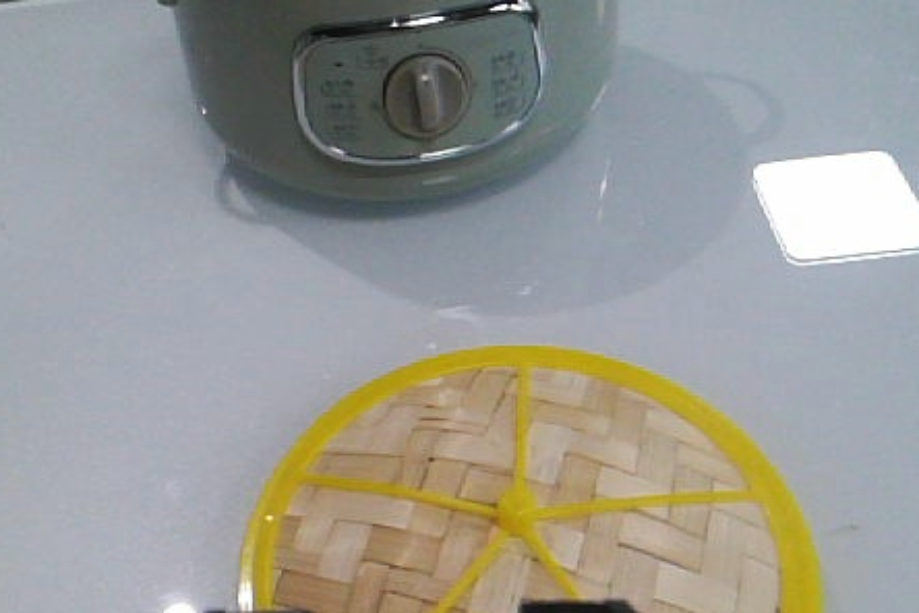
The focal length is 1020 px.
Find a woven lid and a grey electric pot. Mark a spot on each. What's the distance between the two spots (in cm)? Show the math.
Woven lid: pixel (481, 481), depth ≈ 40.1 cm
Grey electric pot: pixel (371, 65), depth ≈ 47.1 cm
Offset in the image plane ≈ 19.2 cm
Depth offset = 47.1 − 40.1 = 7.0 cm
Total distance = √(offset in the image plane² + depth offset²) = √(19.2² + 7.0²) = 20.4 cm
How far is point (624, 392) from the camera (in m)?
0.439
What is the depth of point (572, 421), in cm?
42.3
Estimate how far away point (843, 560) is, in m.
0.404
